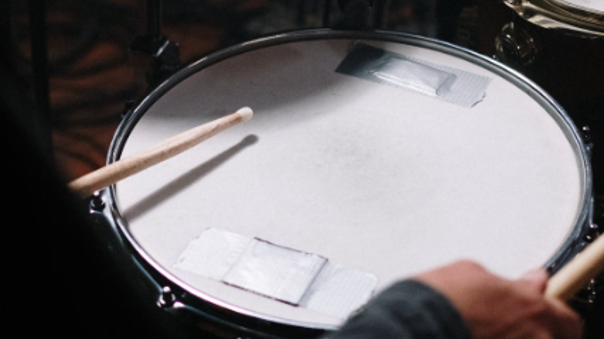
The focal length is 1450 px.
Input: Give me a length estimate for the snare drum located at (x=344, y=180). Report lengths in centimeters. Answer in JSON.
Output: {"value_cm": 36.3}
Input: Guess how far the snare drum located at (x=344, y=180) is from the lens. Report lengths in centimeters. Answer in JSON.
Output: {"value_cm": 110.1}
